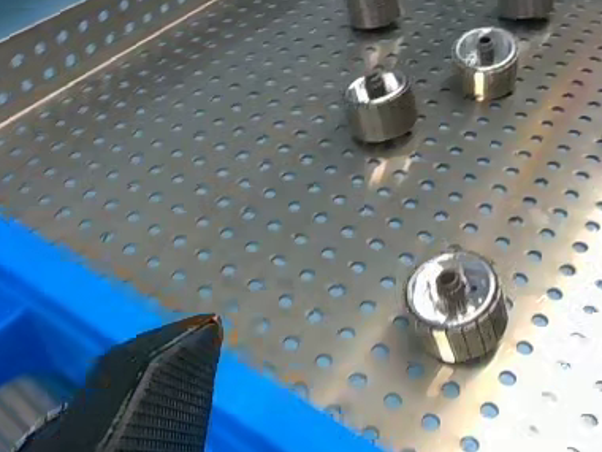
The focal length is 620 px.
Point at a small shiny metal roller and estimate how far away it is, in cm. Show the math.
Location: (485, 53)
Opposite edges: (485, 27), (485, 99)
Apparent size = 99 - 27 = 72 px
True size: about 4.2 cm
Depth = focal length * true size / apparent size = 620 * 4.2 / 72 = 36.2 cm
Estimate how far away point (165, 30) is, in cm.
41.9
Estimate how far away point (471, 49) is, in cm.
35.5
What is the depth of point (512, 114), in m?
0.347
